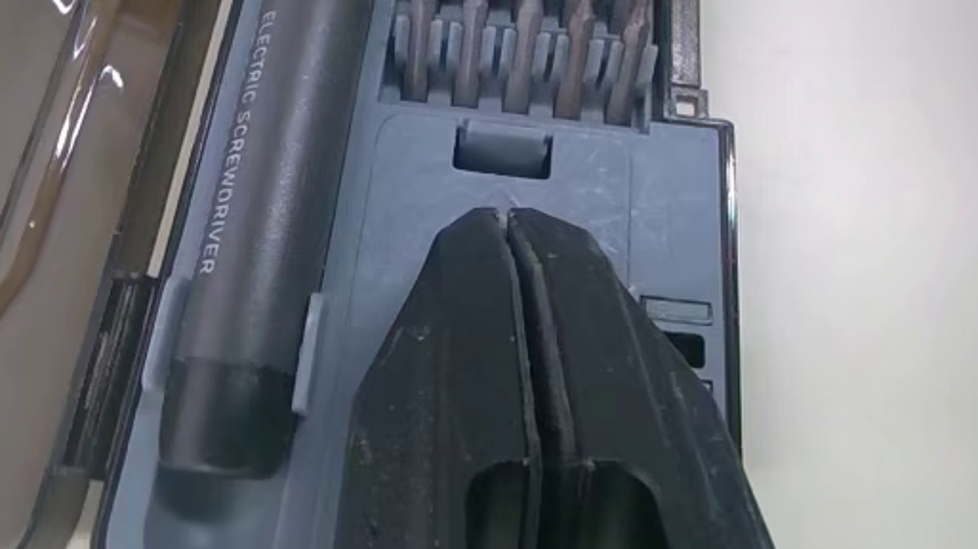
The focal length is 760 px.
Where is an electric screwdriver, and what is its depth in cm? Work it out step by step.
Location: (279, 155)
Edges: (243, 97), (350, 117)
Span in pixels = √((350 - 243)² + (117 - 97)²) = 109 px
True span ≈ 1.5 cm
Distance = focal length · true span / span in pixels = 760 · 1.5 / 109 = 10.5 cm
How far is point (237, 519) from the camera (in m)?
0.090
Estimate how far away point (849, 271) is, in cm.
11.9
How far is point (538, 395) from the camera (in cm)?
6.2
